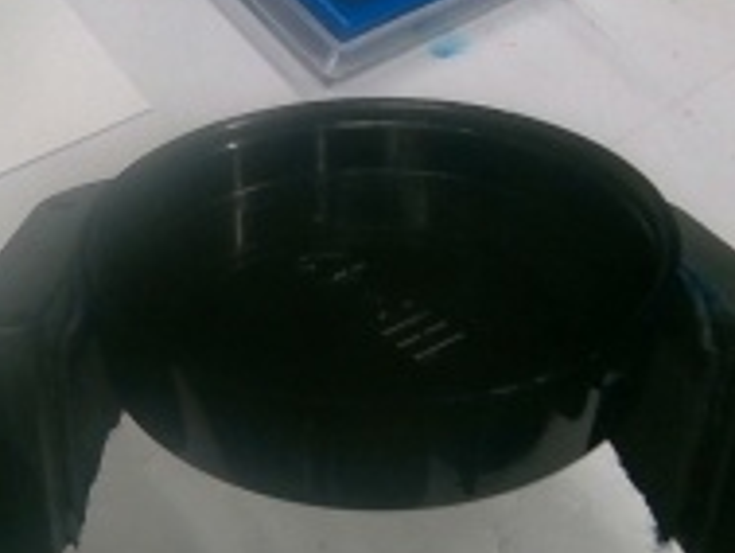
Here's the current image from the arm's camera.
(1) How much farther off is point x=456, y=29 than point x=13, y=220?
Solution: 65 mm
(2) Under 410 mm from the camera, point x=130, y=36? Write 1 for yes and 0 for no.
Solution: 1
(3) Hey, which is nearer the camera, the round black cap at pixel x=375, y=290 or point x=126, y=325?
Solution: point x=126, y=325
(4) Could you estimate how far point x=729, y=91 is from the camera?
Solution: 242 mm
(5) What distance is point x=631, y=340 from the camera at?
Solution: 86 mm
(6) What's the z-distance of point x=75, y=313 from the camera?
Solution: 81 mm
